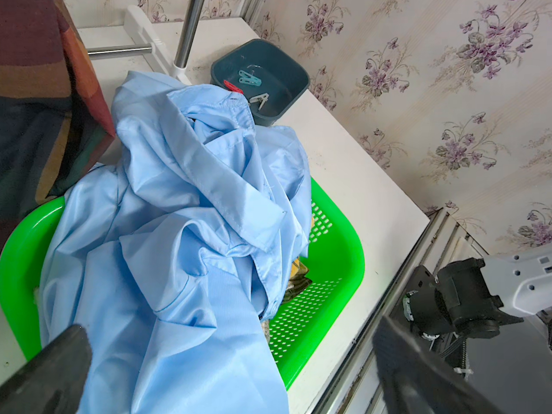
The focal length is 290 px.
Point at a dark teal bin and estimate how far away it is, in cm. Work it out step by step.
Location: (258, 58)
Edges: (232, 51), (290, 105)
Apparent span = sqrt((290 - 232)^2 + (105 - 51)^2) = 79 px
Physical span: about 17.9 cm
Depth = focal length * physical span / apparent span = 290 * 17.9 / 79 = 65.7 cm
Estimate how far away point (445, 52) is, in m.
0.612
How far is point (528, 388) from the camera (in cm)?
50.6
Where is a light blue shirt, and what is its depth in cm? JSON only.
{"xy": [179, 237], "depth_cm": 21.5}
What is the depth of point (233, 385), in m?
0.220
